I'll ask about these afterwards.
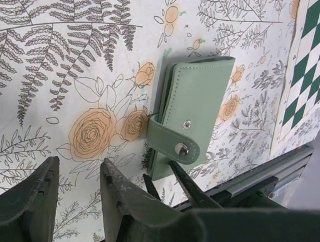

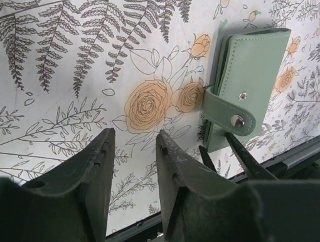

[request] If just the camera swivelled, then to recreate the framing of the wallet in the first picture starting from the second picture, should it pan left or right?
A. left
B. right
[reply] B. right
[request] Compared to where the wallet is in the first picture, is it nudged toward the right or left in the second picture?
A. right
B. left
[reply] A. right
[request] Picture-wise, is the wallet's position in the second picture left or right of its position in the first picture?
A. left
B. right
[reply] B. right
